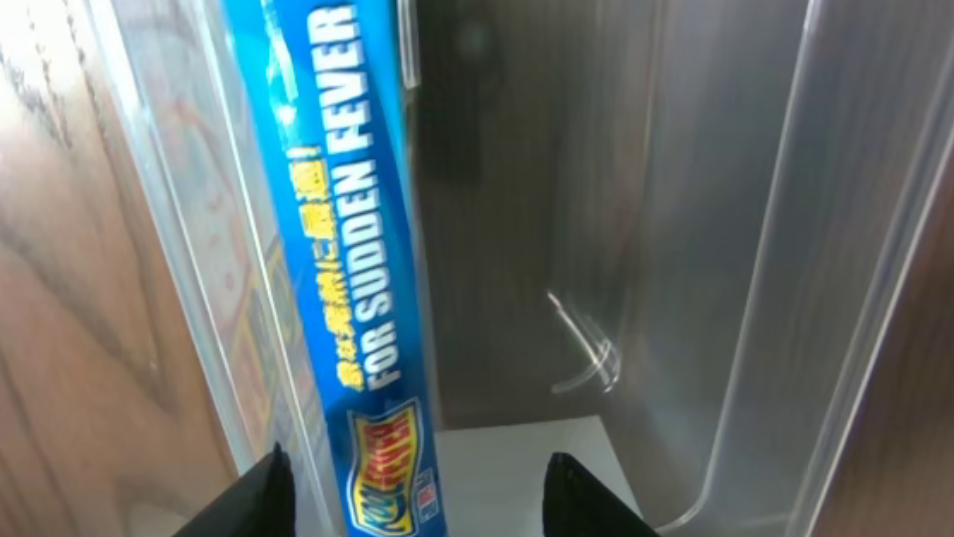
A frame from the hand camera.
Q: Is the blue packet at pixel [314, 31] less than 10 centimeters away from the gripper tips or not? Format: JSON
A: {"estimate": true}
